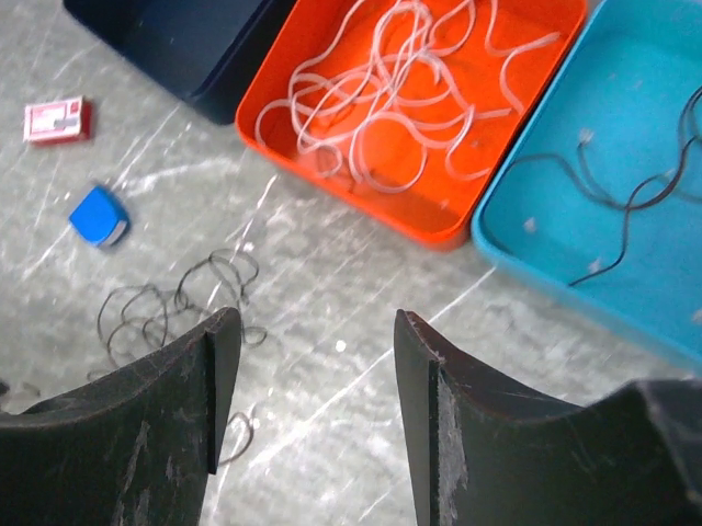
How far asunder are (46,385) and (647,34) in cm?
56.3

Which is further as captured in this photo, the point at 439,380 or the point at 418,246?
the point at 418,246

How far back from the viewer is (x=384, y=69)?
1.207ft

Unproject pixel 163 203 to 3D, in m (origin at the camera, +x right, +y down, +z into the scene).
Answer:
(-0.168, -0.054, 0.421)

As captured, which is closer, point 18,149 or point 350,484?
point 350,484

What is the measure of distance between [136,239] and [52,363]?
14.5cm

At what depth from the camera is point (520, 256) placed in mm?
337

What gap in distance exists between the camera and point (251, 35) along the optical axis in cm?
35.8

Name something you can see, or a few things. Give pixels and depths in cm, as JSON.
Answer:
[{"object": "teal tray", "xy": [652, 296], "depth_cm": 31.3}]

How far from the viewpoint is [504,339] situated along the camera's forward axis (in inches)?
13.22

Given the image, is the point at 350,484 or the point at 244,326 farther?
the point at 244,326

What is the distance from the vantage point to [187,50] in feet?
1.409

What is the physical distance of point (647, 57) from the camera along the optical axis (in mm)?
329

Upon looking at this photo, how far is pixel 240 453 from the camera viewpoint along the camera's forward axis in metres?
0.376

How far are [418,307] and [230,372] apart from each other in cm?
23.7

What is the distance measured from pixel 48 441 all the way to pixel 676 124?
0.384 meters

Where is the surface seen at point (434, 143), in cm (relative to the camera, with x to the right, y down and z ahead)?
(6.3, -9.0, 35.8)

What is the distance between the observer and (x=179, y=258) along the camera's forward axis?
1.346ft
